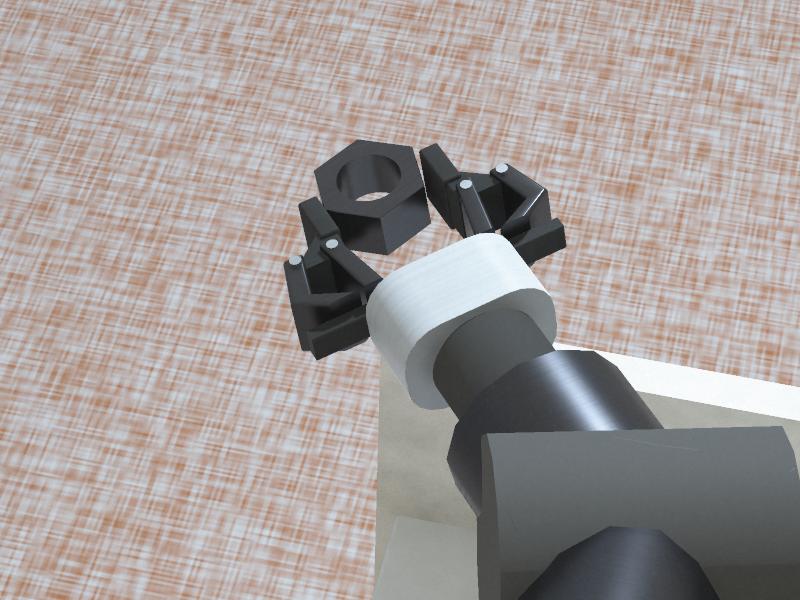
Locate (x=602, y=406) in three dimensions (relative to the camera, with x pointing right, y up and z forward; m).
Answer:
(0.067, -0.035, 0.900)

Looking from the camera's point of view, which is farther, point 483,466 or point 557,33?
point 557,33

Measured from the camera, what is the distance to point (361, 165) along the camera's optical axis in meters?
1.031

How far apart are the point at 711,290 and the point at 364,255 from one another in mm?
298

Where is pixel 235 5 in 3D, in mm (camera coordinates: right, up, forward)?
(-155, 277, 2554)

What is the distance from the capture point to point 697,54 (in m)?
2.521

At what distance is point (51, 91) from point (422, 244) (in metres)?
0.385

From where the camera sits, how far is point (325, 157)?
7.919 feet

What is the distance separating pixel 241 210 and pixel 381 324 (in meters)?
1.408

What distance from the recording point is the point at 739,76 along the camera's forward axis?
2502 millimetres

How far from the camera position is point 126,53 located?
250.4cm

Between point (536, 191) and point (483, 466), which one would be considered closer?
point (483, 466)

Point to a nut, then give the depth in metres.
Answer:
(368, 176), 1.036 metres

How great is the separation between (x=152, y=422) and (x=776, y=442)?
1356 mm

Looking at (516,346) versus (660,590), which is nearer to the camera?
(660,590)

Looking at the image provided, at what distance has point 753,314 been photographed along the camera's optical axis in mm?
2293

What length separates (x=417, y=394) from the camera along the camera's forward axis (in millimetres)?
967

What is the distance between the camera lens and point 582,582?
0.828 meters
